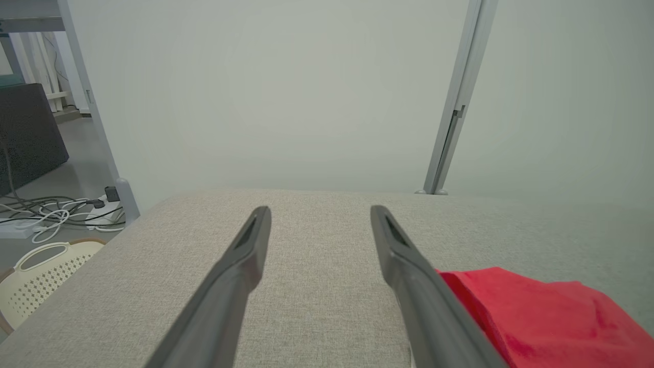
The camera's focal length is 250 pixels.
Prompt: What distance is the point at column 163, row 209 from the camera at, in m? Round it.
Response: Roughly 0.43 m from the viewpoint.

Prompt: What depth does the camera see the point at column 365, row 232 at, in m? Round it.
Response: Around 0.36 m.

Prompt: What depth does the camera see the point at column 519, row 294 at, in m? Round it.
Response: The point at column 519, row 294 sits about 0.20 m away.

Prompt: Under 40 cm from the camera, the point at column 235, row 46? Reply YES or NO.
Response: NO

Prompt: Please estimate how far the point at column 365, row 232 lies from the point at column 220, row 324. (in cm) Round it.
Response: Around 31 cm, point to point.

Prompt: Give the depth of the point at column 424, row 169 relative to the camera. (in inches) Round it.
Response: Depth: 31 in.

